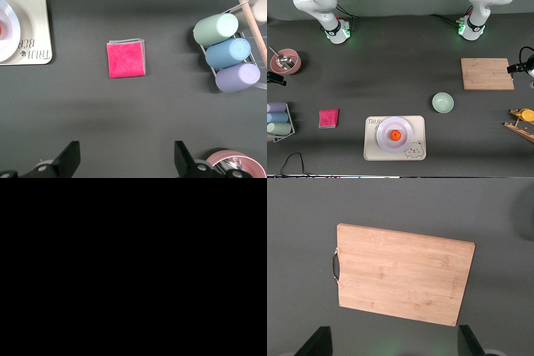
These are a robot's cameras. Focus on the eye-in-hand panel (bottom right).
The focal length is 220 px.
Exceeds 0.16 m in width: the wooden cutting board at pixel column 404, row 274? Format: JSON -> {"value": true}
